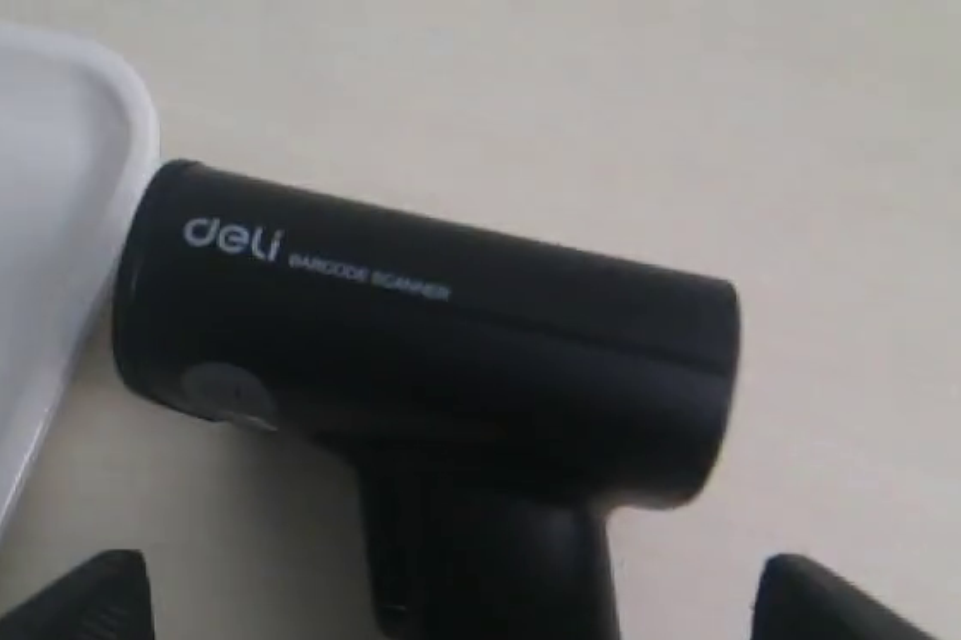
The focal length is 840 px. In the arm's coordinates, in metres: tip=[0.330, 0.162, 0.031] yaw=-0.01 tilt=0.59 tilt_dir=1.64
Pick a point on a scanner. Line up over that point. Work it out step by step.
Scanner: at (435, 344)
Going straight down, the gripper lands at: (450, 600)
Gap right in the picture ~ -0.003 m
Gap up in the picture ~ 0.039 m
Picture right, in the arm's axes = (cos(yaw), sin(yaw)) = (cos(-0.01), sin(-0.01)) = (1.000, -0.010)
Picture up, in the arm's axes = (-sin(yaw), cos(yaw)) = (0.010, 1.000)
Move = gap right * picture right + gap up * picture up = -0.003 * (1.000, -0.010) + 0.039 * (0.010, 1.000) = (-0.003, 0.039) m
Goal = tip + move = (0.330, 0.162) + (-0.003, 0.039) = (0.327, 0.201) m
Length of the move = sqrt((-0.003)**2 + 0.039**2) = 0.039 m
Lined up already (within 0.02 m)? 0.039 >= 0.02, so no
